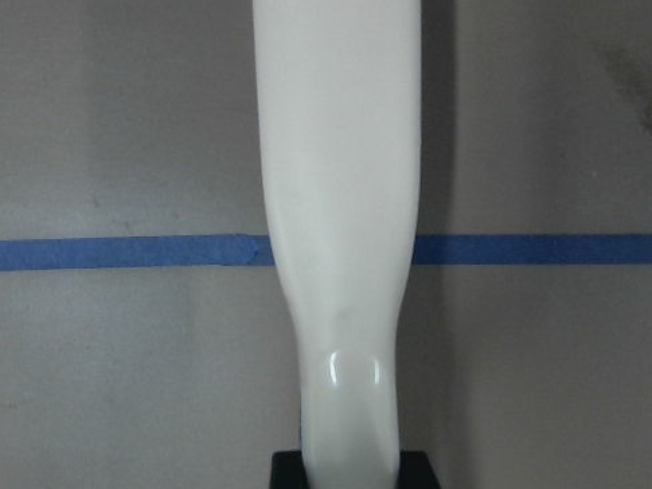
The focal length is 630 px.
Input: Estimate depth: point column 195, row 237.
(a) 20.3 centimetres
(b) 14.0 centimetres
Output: a
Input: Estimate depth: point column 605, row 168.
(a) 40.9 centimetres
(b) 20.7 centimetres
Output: b
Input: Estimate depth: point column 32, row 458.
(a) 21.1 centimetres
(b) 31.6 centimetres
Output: a
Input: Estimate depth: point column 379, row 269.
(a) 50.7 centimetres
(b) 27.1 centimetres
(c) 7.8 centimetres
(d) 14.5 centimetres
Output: d
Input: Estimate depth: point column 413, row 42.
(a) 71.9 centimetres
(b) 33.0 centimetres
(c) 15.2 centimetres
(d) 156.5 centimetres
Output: c
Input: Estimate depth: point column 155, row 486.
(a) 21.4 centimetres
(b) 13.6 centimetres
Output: a
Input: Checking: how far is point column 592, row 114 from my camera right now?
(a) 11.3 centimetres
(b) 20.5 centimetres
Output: b
